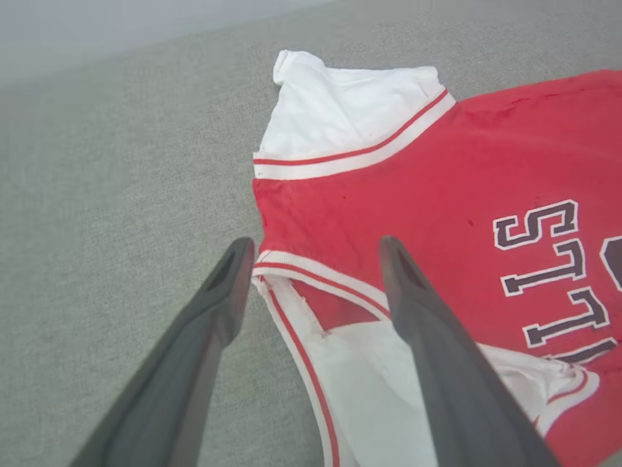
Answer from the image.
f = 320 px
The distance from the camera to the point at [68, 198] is 24 cm.
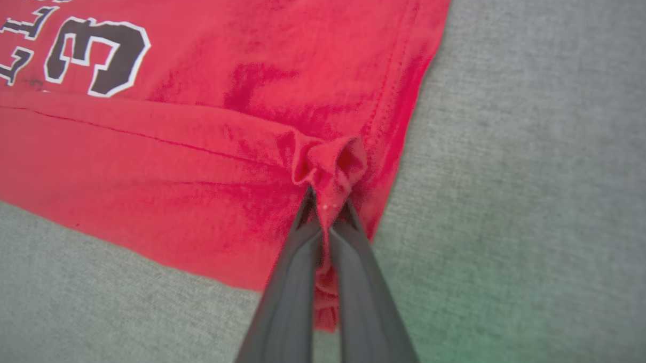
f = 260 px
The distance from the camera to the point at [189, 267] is 11 cm.
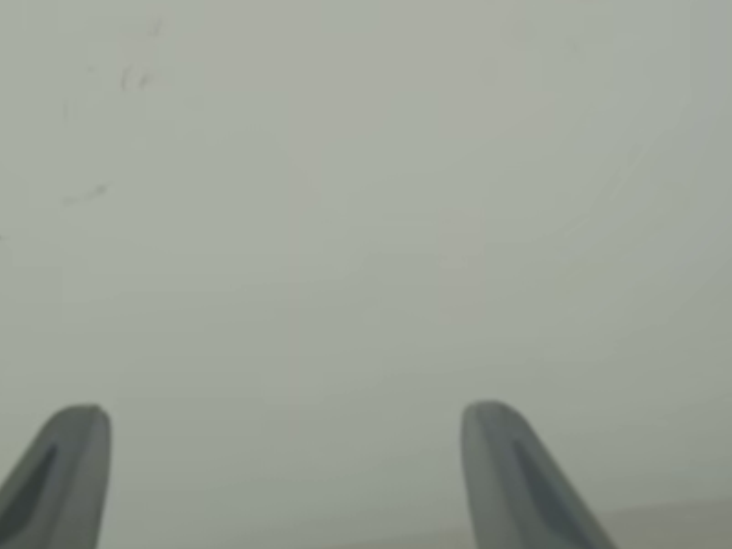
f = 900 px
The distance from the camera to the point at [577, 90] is 63 cm.
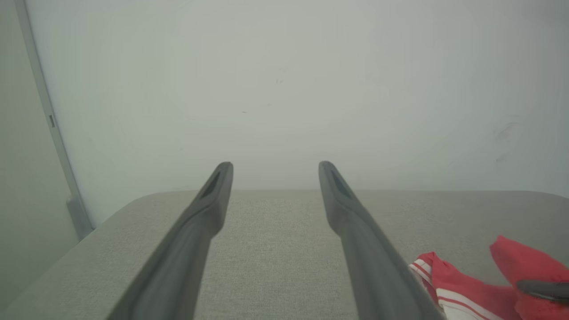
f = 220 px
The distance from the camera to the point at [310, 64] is 60 cm.
